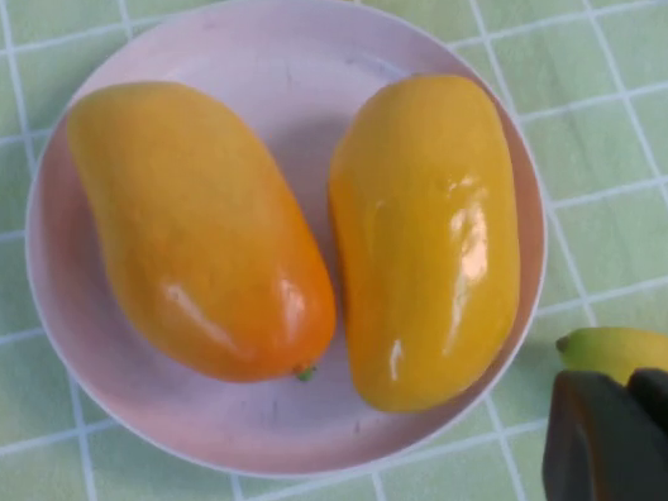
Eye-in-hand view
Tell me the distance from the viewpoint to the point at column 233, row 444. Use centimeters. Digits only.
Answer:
26.8
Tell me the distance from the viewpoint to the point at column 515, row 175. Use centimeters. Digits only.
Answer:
29.8
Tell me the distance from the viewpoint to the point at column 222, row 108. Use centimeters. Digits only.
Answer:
26.5
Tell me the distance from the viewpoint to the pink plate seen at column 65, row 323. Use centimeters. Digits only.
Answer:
27.1
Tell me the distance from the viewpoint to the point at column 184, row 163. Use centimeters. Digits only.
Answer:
24.3
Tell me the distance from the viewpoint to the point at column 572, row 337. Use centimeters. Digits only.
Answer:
27.9
